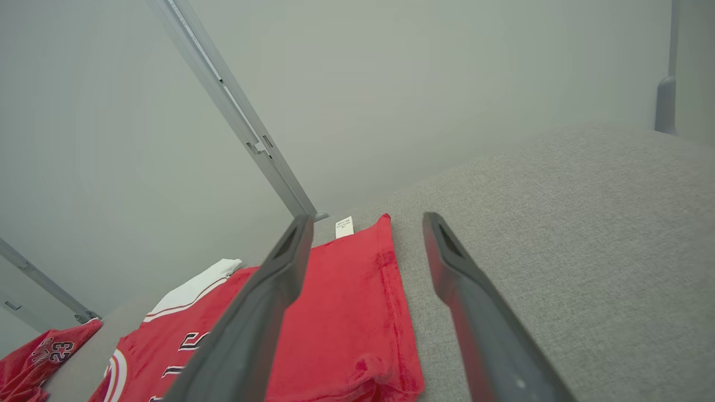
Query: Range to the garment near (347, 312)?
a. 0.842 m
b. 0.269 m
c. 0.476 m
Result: b. 0.269 m
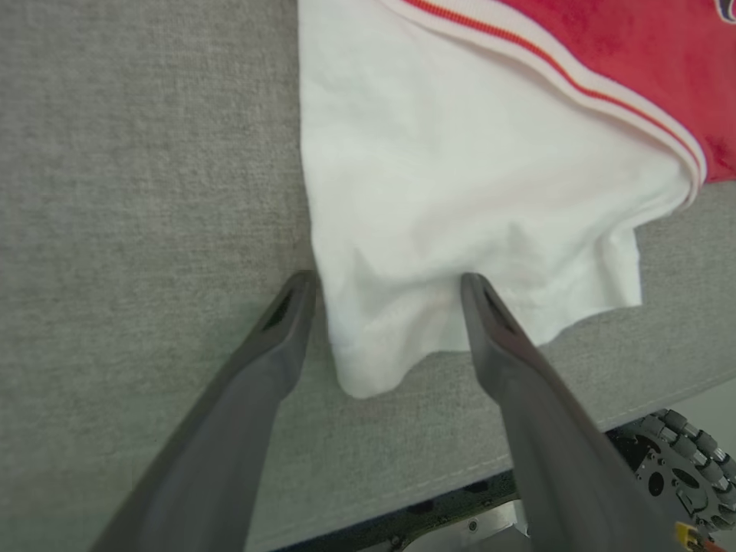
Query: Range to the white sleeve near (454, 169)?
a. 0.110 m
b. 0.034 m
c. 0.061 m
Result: a. 0.110 m
